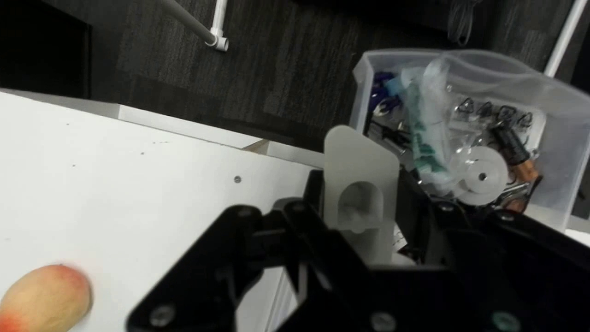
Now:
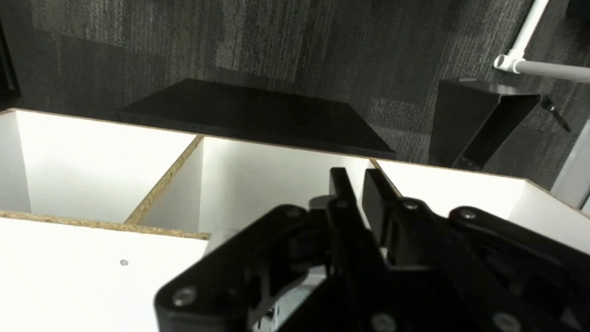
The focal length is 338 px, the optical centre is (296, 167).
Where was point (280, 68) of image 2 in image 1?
[319, 118]
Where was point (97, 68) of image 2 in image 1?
[161, 104]
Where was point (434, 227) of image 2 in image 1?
on the gripper
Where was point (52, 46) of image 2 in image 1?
[128, 83]
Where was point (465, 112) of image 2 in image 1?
hidden
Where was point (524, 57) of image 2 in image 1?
hidden
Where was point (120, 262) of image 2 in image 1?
[235, 178]
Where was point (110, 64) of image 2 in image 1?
[173, 102]
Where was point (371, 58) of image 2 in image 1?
hidden
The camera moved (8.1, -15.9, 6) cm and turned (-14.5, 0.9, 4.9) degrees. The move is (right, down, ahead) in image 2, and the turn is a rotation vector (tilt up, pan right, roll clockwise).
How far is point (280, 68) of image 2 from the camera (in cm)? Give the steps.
Match in image 1: (319, 118)
Lens distortion: small
Without the rotation = (319, 118) rotated by (14.5, -0.9, -4.9) degrees = (307, 24)
Disparity in y = 24 - 68 = -44 px
Pixels from centre = 24 - 167 = -143 px
Depth = (focal length * move down - pixels from centre * move ahead) / disparity = (338 * (-15.9) - (-143) * 6) / (-44) = (-5374.2 - (-858)) / (-44) = -4516.2 / (-44) = 102.6 cm
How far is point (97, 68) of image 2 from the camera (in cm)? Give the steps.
Match in image 1: (161, 104)
Lens distortion: small
Without the rotation = (161, 104) rotated by (14.5, -0.9, -4.9) degrees = (134, 22)
Disparity in y = 22 - 68 = -46 px
Pixels from centre = 22 - 167 = -145 px
Depth = (focal length * move down - pixels from centre * move ahead) / disparity = (338 * (-15.9) - (-145) * 6) / (-46) = (-5374.2 - (-870)) / (-46) = -4504.2 / (-46) = 97.9 cm
